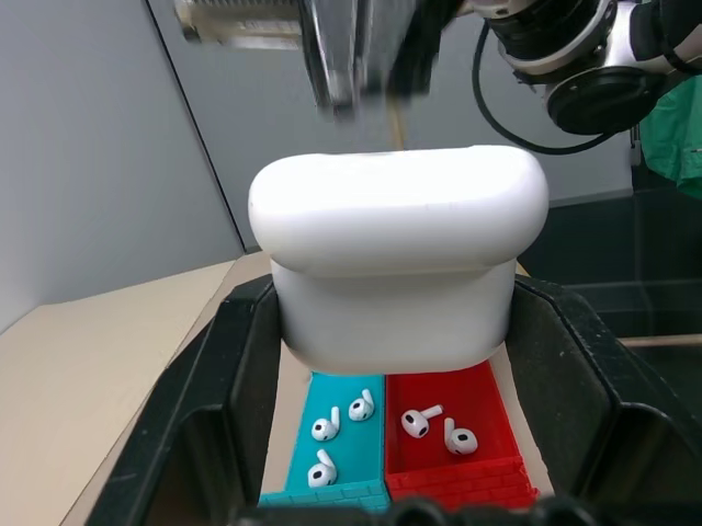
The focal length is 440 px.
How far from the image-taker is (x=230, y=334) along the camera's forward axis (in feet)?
0.236

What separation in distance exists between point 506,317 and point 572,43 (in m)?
0.248

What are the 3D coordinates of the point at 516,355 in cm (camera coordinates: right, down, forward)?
(3.4, 1.9, 8.9)

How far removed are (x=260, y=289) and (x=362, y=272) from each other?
0.023 metres

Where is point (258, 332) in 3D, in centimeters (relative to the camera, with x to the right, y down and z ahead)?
(-1.7, 1.2, 7.7)

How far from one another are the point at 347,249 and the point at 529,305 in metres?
0.040

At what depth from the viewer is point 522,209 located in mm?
70

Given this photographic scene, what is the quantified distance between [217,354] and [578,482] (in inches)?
2.33

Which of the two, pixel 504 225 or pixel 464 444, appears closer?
pixel 504 225

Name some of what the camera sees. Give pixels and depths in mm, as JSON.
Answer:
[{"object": "white case", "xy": [395, 263], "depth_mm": 74}]

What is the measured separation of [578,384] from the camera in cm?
6.5

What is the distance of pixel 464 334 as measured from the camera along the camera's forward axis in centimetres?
8.8

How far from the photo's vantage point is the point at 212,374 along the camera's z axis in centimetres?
6.4

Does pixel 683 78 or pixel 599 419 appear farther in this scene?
pixel 683 78

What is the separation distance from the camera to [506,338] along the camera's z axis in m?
0.094

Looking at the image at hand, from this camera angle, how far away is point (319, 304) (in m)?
0.086

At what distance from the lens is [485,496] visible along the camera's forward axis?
0.723ft
